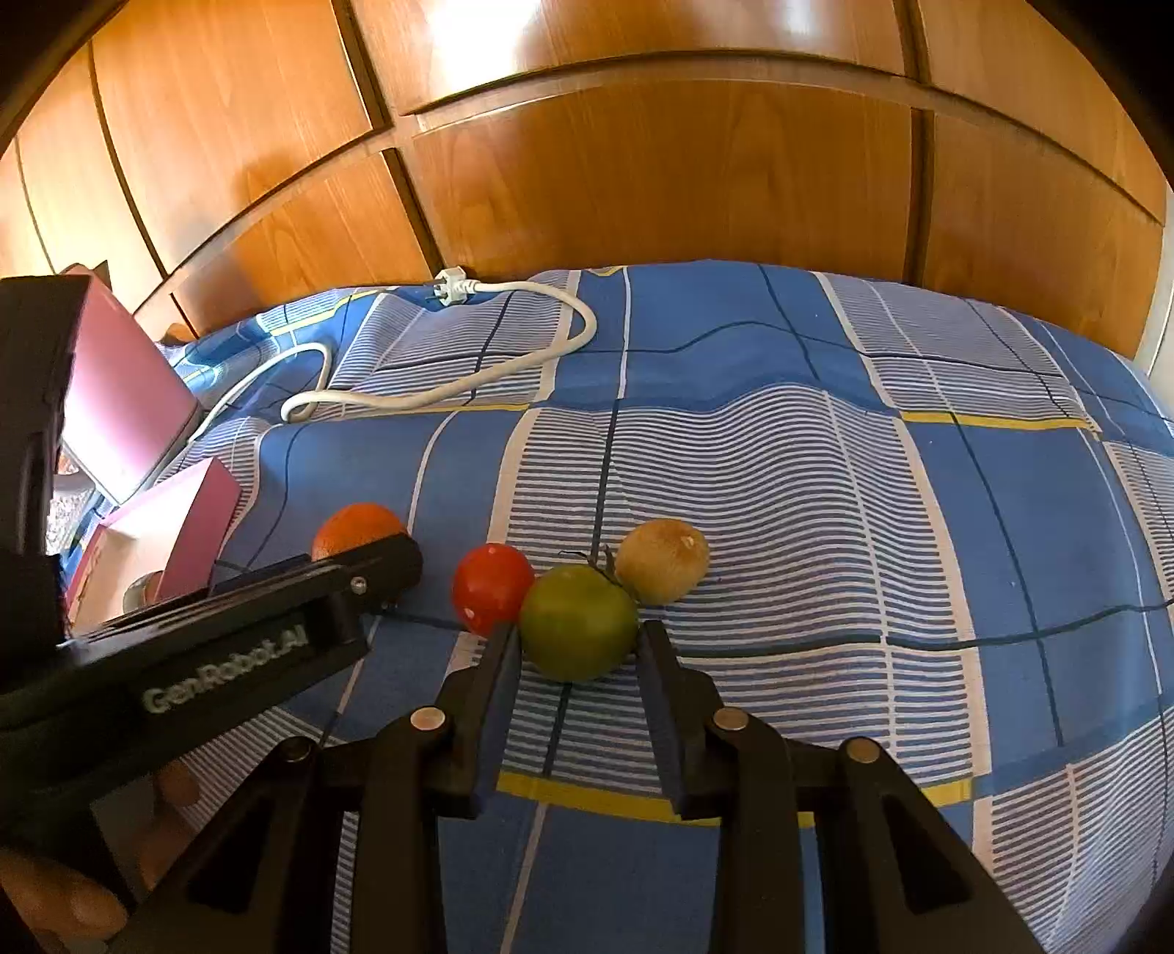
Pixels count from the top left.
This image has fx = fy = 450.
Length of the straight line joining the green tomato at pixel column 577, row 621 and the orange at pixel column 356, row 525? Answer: Somewhere around 8.5 centimeters.
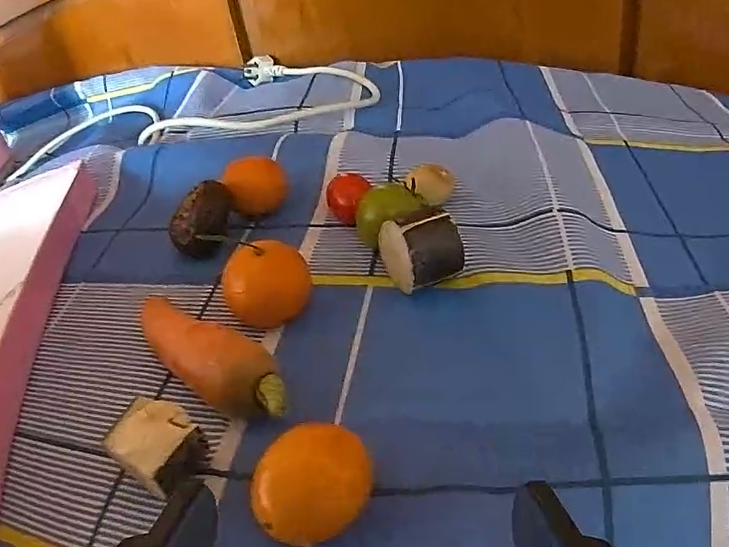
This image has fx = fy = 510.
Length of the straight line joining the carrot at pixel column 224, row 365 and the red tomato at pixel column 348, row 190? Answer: Somewhere around 12.9 centimeters.
